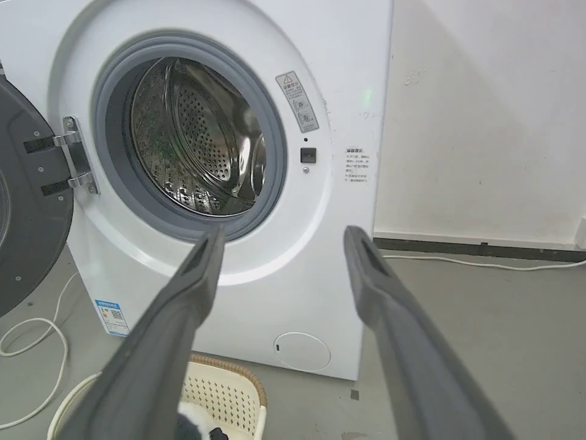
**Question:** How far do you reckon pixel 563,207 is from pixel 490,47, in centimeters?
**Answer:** 50.9

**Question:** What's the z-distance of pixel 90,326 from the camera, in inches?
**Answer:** 30.2

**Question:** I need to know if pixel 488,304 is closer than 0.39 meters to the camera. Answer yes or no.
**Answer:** No.

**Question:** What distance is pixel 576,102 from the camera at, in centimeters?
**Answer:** 76.7

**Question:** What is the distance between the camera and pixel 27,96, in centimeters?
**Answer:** 45.1

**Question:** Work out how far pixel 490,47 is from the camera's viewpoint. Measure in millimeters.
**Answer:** 746

